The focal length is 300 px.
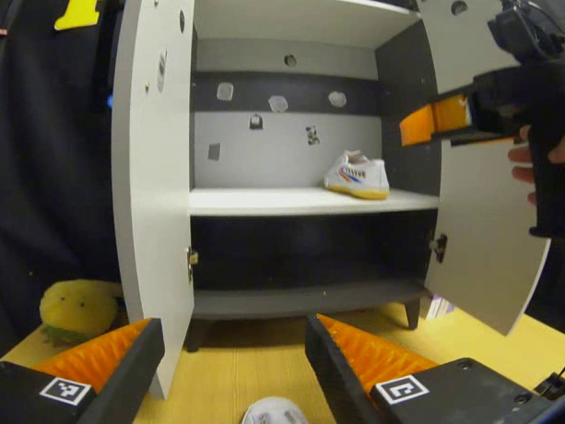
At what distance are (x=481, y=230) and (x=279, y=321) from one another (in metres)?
0.477

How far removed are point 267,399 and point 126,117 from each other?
0.490m

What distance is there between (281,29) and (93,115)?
1.967 feet

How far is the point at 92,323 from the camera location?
496mm

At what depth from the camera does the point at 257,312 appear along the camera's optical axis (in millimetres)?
480

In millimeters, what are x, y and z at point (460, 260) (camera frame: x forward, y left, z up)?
(455, -322, -105)

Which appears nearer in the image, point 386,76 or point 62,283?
point 62,283

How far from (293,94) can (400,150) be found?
314 millimetres

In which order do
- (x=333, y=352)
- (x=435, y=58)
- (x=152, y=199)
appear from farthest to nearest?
(x=435, y=58)
(x=152, y=199)
(x=333, y=352)

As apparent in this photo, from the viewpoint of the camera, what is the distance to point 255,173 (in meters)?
0.727

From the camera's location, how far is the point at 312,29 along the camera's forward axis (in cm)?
57.8

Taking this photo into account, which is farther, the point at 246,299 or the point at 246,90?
the point at 246,90

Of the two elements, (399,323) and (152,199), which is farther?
(399,323)

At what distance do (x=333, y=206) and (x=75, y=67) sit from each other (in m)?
0.864

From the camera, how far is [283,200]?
0.529 meters

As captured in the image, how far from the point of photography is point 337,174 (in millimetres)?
614

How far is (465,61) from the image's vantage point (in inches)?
14.76

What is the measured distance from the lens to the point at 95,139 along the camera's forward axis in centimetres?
70.6

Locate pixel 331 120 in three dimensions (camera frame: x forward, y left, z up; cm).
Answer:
(72.9, -13.4, 26.6)

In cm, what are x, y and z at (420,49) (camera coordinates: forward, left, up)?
(49.9, -32.2, 38.1)

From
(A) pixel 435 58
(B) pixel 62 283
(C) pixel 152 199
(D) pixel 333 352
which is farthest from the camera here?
(B) pixel 62 283

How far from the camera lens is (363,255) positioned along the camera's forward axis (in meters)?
0.749

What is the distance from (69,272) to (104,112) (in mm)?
598
